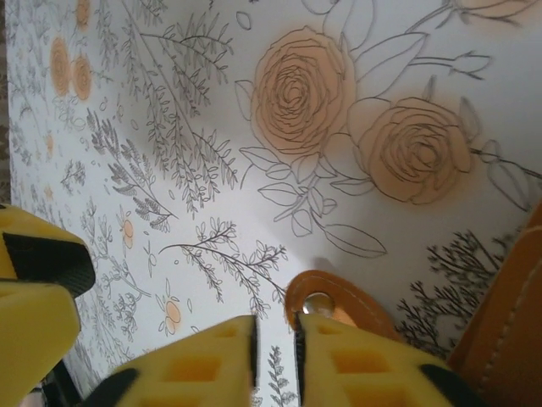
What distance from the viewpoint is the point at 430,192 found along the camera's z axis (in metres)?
0.083

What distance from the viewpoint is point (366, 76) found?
9.0 centimetres

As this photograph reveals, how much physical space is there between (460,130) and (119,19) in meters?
0.175

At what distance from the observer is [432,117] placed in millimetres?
80

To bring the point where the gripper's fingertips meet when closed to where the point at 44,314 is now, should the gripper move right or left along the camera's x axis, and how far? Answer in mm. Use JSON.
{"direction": "left", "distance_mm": 52}

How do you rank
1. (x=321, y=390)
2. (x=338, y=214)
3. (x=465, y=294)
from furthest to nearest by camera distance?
1. (x=338, y=214)
2. (x=465, y=294)
3. (x=321, y=390)

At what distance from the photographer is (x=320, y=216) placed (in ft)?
0.346

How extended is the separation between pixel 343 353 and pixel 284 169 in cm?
6.2

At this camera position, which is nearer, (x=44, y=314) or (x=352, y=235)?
(x=44, y=314)

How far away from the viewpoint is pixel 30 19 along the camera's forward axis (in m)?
0.263

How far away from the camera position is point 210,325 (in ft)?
0.504

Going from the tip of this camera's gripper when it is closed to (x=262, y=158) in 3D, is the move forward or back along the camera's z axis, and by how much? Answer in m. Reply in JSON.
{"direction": "forward", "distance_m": 0.025}

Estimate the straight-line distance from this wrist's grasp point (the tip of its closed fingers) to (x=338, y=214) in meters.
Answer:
0.038

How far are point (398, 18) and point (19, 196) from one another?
0.423 meters

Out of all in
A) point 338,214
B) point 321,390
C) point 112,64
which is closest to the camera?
point 321,390

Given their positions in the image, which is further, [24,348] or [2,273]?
[2,273]

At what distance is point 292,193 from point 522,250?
0.210ft

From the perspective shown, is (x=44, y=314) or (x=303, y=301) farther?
(x=303, y=301)

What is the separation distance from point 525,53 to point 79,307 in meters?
0.323

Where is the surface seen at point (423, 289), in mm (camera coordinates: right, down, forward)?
(40, 23, 87)

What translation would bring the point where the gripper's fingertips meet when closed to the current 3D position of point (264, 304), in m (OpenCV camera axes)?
(-0.005, 0.004, 0.034)

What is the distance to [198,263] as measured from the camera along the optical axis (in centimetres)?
15.3

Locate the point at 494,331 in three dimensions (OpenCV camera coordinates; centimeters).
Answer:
(5.0, 2.9, 7.4)

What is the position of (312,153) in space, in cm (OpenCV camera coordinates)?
(1.2, -1.6, 10.4)

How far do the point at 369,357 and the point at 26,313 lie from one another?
0.073 metres

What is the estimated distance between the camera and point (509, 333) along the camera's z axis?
71mm

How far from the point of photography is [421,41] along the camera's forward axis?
7.9 cm
